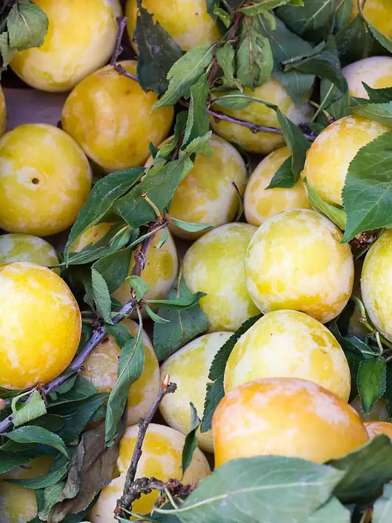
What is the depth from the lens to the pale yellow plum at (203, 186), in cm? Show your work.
Edges: (233, 146), (178, 236)
Actual size across the view: about 4.5 cm
Apparent size = sqrt((233 - 178)^2 + (236 - 146)^2) = 105 px
Focal length: about 1300 px
Depth = focal length * actual size / apparent size = 1300 * 4.5 / 105 = 55.7 cm
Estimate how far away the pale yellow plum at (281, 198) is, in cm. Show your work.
Edges: (285, 146), (306, 209)
Actual size across the view: about 2.8 cm
Apparent size = sqrt((306 - 285)^2 + (209 - 146)^2) = 66 px
Depth = focal length * actual size / apparent size = 1300 * 2.8 / 66 = 55.2 cm
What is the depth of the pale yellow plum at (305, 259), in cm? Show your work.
Edges: (312, 210), (313, 318)
Actual size across the view: about 4.1 cm
Apparent size = sqrt((313 - 312)^2 + (318 - 210)^2) = 108 px
Depth = focal length * actual size / apparent size = 1300 * 4.1 / 108 = 49.4 cm
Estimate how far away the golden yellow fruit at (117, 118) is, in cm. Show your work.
Edges: (72, 90), (149, 154)
Actual size across the view: about 4.3 cm
Apparent size = sqrt((149 - 72)^2 + (154 - 90)^2) = 100 px
Depth = focal length * actual size / apparent size = 1300 * 4.3 / 100 = 55.9 cm
